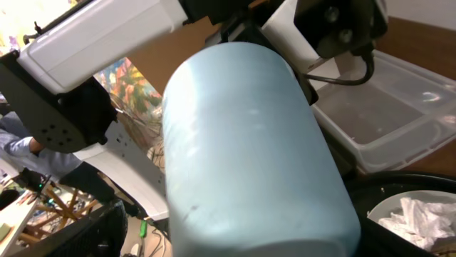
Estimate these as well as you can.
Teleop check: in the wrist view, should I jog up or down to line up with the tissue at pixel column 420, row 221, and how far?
Down by 7.3 in

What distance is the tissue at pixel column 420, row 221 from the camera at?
12.8 in

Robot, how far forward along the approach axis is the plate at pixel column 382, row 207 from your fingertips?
8.7 in

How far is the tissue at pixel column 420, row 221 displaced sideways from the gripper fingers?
Right by 10.8 in

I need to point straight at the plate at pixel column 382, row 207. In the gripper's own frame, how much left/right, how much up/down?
Right by 10.1 in / down by 8.1 in

